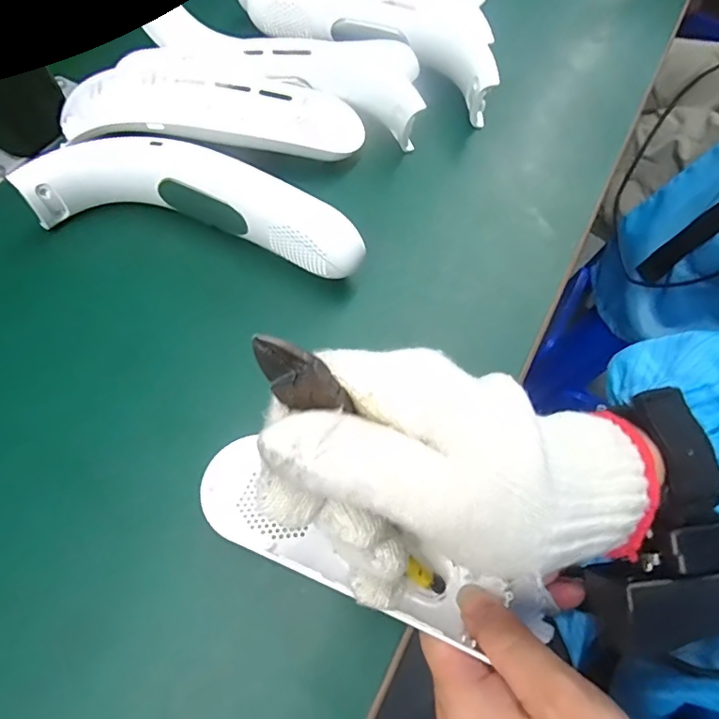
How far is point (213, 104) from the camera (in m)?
0.321
